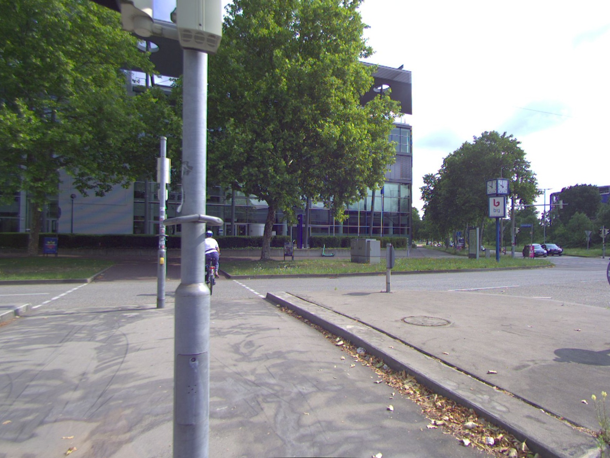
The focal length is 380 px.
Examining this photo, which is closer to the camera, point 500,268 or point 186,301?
point 186,301

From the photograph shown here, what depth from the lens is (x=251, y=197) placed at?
4444 centimetres

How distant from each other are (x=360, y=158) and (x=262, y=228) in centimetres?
2504

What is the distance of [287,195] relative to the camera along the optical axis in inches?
890

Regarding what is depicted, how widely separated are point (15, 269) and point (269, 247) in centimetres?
1764

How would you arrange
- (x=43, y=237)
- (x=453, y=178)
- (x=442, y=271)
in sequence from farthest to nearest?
(x=453, y=178) > (x=43, y=237) > (x=442, y=271)

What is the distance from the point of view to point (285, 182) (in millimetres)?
19371

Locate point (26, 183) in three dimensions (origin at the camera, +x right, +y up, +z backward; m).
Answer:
(-11.79, 1.85, -16.25)

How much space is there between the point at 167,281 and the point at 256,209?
30525mm

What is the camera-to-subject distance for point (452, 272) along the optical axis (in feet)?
59.1

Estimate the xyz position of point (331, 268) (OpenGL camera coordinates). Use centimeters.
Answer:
(130, -184, -1804)

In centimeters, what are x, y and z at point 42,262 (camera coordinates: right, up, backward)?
(-1270, -158, -1857)

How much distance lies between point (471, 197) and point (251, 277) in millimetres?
42357

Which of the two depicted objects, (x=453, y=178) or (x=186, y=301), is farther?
(x=453, y=178)

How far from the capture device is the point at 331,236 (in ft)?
112

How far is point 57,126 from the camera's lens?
15.9 m

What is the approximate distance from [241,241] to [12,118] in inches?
474

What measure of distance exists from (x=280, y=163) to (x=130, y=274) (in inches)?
327

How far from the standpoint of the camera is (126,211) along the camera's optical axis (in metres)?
38.3

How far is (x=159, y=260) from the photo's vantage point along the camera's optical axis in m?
22.9

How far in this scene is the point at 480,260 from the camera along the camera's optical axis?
2248 centimetres

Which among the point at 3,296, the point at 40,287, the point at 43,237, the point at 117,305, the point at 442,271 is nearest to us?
the point at 117,305

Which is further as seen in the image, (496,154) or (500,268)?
(496,154)
